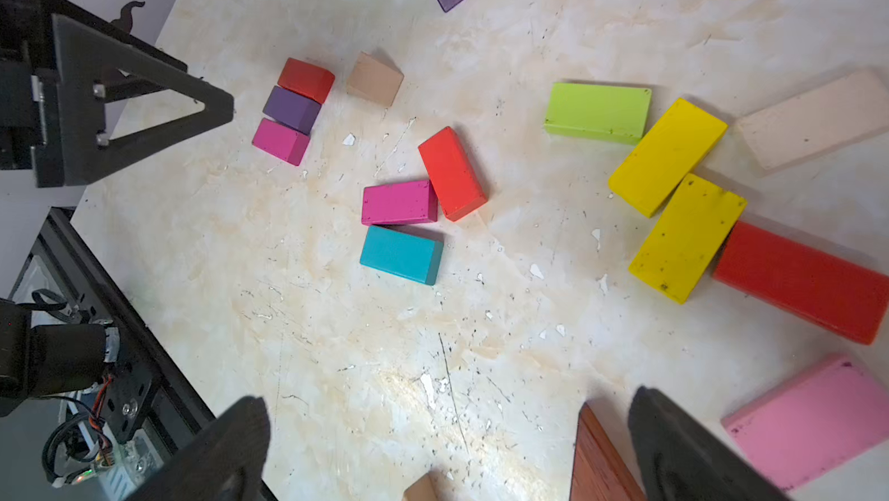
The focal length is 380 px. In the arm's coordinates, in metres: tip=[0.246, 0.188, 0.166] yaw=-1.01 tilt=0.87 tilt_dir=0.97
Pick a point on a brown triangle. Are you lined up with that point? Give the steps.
Brown triangle: pixel (608, 500)
Spot straight below the gripper: (558, 367)
Error right in the picture ~ 0.023 m
Error up in the picture ~ -0.051 m
Picture right, in the arm's axes = (cos(yaw), sin(yaw)) = (cos(-1.01), sin(-1.01)) = (0.532, -0.847)
Picture up, in the arm's axes = (-sin(yaw), cos(yaw)) = (0.847, 0.532)
Move = error right * picture right + error up * picture up = 0.023 * (0.532, -0.847) + (-0.051) * (0.847, 0.532) = (-0.031, -0.047) m
New position = tip + move = (0.246, 0.188) + (-0.031, -0.047) = (0.215, 0.141) m
Distance to move = sqrt((-0.031)**2 + (-0.047)**2) = 0.056 m
Lined up (within 0.02 m)? 0.056 >= 0.02, so no
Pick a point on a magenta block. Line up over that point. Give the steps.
Magenta block: pixel (399, 203)
Spot straight below the gripper: (558, 367)
Error right in the picture ~ -0.107 m
Error up in the picture ~ 0.105 m
Picture right, in the arm's axes = (cos(yaw), sin(yaw)) = (cos(-1.01), sin(-1.01)) = (0.532, -0.847)
Picture up, in the arm's axes = (-sin(yaw), cos(yaw)) = (0.847, 0.532)
Move = error right * picture right + error up * picture up = -0.107 * (0.532, -0.847) + 0.105 * (0.847, 0.532) = (0.032, 0.146) m
New position = tip + move = (0.246, 0.188) + (0.032, 0.146) = (0.278, 0.334) m
Distance to move = sqrt(0.032**2 + 0.146**2) = 0.149 m
Lined up already (within 0.02 m)? 0.149 >= 0.02, so no
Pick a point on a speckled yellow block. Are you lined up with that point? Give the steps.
Speckled yellow block: pixel (698, 219)
Spot straight below the gripper: (558, 367)
Error right in the picture ~ 0.082 m
Error up in the picture ~ 0.072 m
Picture right, in the arm's axes = (cos(yaw), sin(yaw)) = (cos(-1.01), sin(-1.01)) = (0.532, -0.847)
Picture up, in the arm's axes = (-sin(yaw), cos(yaw)) = (0.847, 0.532)
Move = error right * picture right + error up * picture up = 0.082 * (0.532, -0.847) + 0.072 * (0.847, 0.532) = (0.105, -0.031) m
New position = tip + move = (0.246, 0.188) + (0.105, -0.031) = (0.351, 0.157) m
Distance to move = sqrt(0.105**2 + (-0.031)**2) = 0.109 m
Lined up (within 0.02 m)? 0.109 >= 0.02, so no
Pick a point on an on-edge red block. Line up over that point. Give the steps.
On-edge red block: pixel (814, 285)
Spot straight below the gripper: (558, 367)
Error right in the picture ~ 0.122 m
Error up in the picture ~ 0.039 m
Picture right, in the arm's axes = (cos(yaw), sin(yaw)) = (cos(-1.01), sin(-1.01)) = (0.532, -0.847)
Picture up, in the arm's axes = (-sin(yaw), cos(yaw)) = (0.847, 0.532)
Move = error right * picture right + error up * picture up = 0.122 * (0.532, -0.847) + 0.039 * (0.847, 0.532) = (0.098, -0.083) m
New position = tip + move = (0.246, 0.188) + (0.098, -0.083) = (0.344, 0.105) m
Distance to move = sqrt(0.098**2 + (-0.083)**2) = 0.128 m
Lined up already (within 0.02 m)? 0.128 >= 0.02, so no
